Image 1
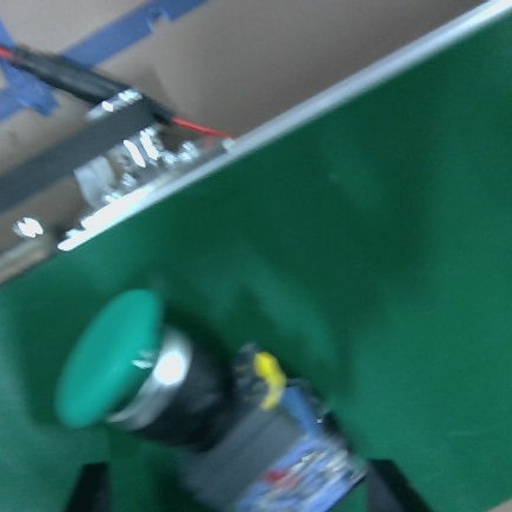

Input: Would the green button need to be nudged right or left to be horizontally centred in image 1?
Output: Right
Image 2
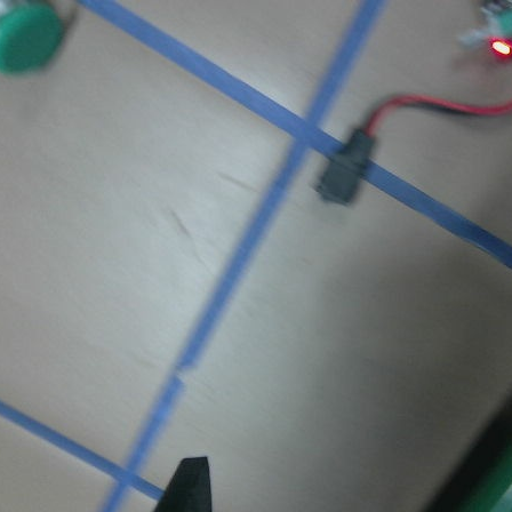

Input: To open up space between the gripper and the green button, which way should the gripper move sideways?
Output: Right
